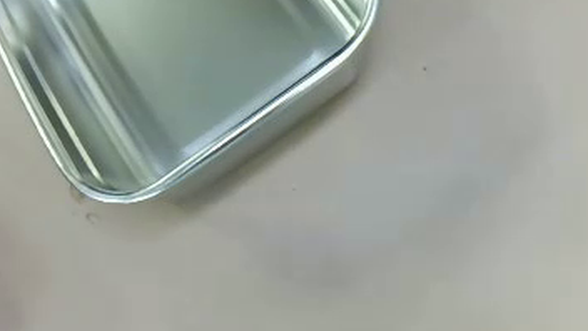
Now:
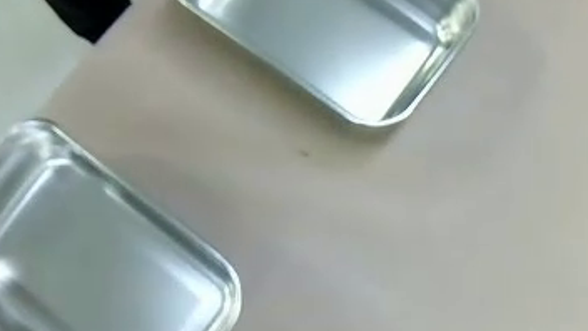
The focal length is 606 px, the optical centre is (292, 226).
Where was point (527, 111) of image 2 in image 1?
[466, 221]
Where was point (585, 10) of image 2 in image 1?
out of view
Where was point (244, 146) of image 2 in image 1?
[21, 156]
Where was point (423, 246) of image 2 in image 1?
out of view
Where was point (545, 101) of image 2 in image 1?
[511, 213]
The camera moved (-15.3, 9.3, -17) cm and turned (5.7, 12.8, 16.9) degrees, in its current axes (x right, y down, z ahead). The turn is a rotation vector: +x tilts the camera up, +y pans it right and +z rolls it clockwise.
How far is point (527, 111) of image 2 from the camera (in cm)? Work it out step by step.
Same point in image 1: (466, 221)
Lens distortion: too large to triangulate
Depth by eye ≈ 41.0 cm
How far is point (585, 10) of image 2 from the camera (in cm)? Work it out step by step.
Same point in image 1: out of view, so can't triangulate
Depth by eye ≈ 42.5 cm
